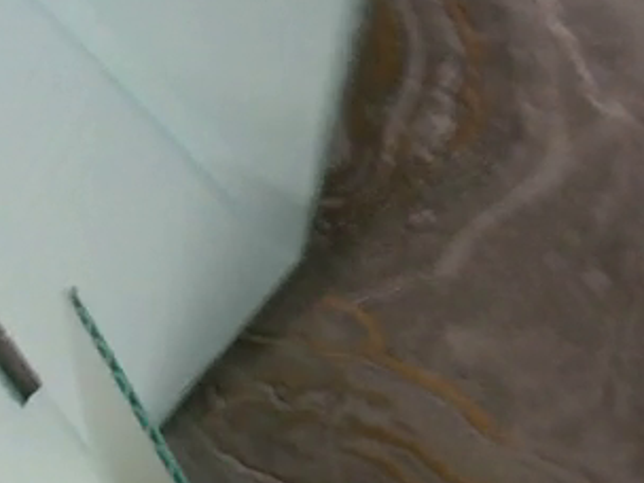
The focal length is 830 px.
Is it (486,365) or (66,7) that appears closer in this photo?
(486,365)

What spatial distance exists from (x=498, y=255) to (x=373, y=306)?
1.5 cm

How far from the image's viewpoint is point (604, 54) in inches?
3.73

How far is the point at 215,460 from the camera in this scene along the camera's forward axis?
106 mm

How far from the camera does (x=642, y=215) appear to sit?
0.092 meters

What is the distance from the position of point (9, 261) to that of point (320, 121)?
0.052 metres

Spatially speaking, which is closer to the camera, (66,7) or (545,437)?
(545,437)

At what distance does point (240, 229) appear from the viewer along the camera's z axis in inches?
4.22

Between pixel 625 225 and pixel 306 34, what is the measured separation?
0.044m

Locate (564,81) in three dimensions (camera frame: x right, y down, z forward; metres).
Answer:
(0.026, -0.017, 0.096)

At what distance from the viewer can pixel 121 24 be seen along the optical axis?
116 mm

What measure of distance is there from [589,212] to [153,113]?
0.186 feet

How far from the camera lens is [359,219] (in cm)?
10.2

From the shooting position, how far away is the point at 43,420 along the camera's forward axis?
0.115 m

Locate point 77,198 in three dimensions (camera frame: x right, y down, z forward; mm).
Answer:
(-35, -6, 116)

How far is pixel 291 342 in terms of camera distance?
0.104 meters

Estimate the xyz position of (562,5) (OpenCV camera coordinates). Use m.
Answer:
(0.026, -0.026, 0.097)

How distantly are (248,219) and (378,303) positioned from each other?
0.020 meters

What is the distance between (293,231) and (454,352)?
2.4 cm

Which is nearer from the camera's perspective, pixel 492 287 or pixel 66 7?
pixel 492 287

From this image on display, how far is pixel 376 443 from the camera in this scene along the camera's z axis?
99 millimetres
